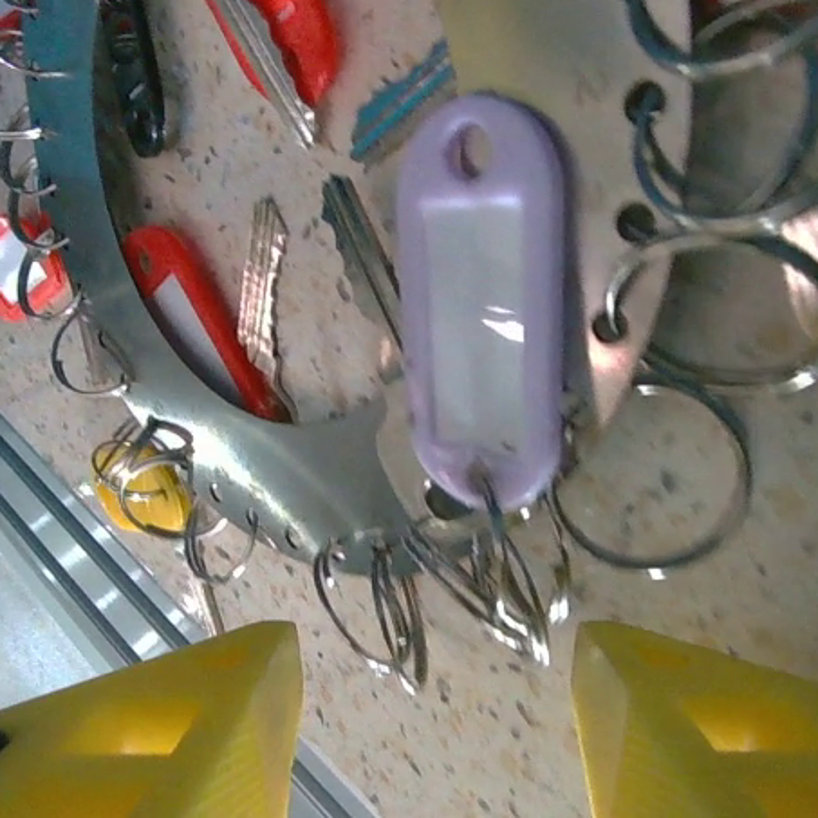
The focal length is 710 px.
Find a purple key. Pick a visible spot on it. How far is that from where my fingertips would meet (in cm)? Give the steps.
Where the fingertips would meet: pixel (435, 654), depth ≈ 9.3 cm
Purple key: pixel (481, 213), depth ≈ 8.0 cm
Ahead = object depth - fingertip depth = 8.0 - 9.3 = -1.3 cm
Right of the fingertips ≈ 0.5 cm
Down from the fingertips ≈ -5.5 cm
Distance = sqrt(ahead^2 + right^2 + down^2) = sqrt((-1.3)^2 + 0.5^2 + (-5.5)^2) = 5.7 cm
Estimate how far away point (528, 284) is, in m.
0.078
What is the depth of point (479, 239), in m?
0.081
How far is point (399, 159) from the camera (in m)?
0.099
